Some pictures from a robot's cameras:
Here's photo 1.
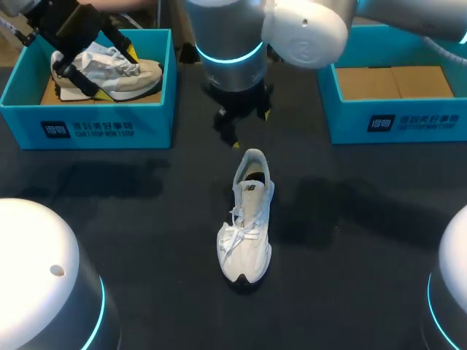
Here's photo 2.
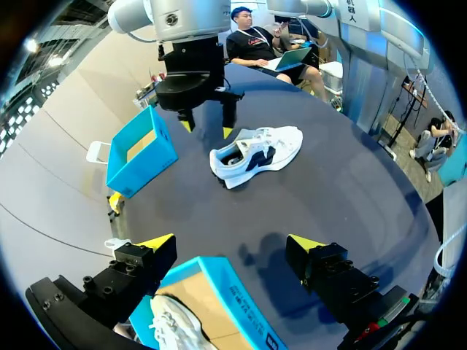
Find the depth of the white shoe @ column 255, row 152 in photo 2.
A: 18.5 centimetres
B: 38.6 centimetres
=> B: 38.6 centimetres
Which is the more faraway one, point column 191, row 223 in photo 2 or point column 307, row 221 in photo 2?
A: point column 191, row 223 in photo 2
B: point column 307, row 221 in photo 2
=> A: point column 191, row 223 in photo 2
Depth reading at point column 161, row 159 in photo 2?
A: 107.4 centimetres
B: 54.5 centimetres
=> B: 54.5 centimetres
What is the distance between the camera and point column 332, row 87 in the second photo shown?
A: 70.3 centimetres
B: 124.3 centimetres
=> B: 124.3 centimetres
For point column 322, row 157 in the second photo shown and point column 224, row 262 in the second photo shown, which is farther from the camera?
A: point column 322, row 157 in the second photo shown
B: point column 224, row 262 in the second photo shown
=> A: point column 322, row 157 in the second photo shown
